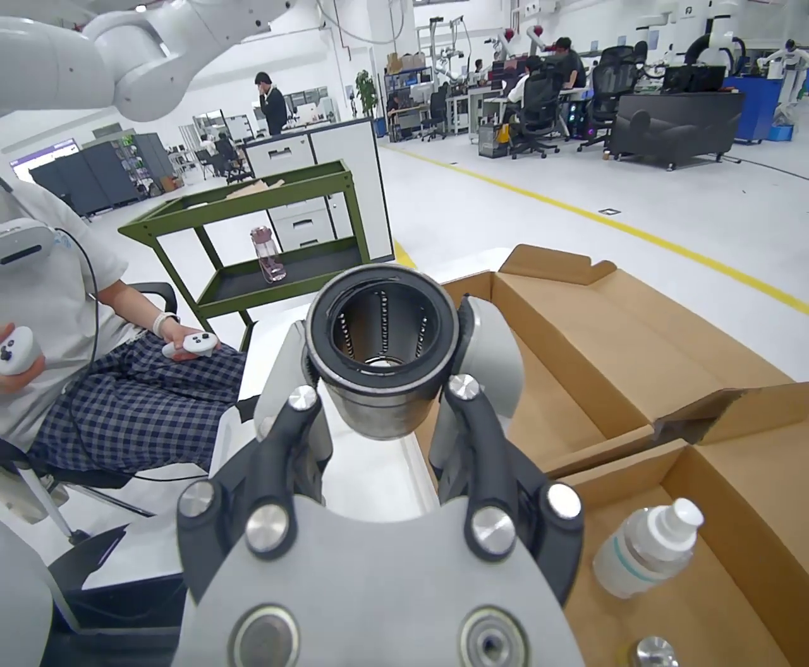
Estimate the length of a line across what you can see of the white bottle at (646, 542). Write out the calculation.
Physical size ≈ 4.0 cm
Edge pixels: (631, 513), (666, 580)
Size in pixels = √((666 − 631)² + (580 − 513)²) = 76 px
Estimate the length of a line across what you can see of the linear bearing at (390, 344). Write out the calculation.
Physical size ≈ 5.2 cm
Edge pixels: (323, 380), (456, 310)
Size in pixels = √((456 − 323)² + (380 − 310)²) = 150 px
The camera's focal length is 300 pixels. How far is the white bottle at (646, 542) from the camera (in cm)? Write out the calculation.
Distance = focal length × physical size / size in pixels = 300 × 4.0 / 76 = 15.8 cm
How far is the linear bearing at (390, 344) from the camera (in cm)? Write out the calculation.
Distance = focal length × physical size / size in pixels = 300 × 5.2 / 150 = 10.4 cm
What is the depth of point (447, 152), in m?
4.88
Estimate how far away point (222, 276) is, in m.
1.21
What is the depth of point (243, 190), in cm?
100.8
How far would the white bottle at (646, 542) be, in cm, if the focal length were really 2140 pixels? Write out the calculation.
Distance = focal length × physical size / size in pixels = 2140 × 4.0 / 76 = 112.6 cm
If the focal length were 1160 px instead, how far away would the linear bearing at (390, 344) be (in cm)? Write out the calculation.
Distance = focal length × physical size / size in pixels = 1160 × 5.2 / 150 = 40.2 cm
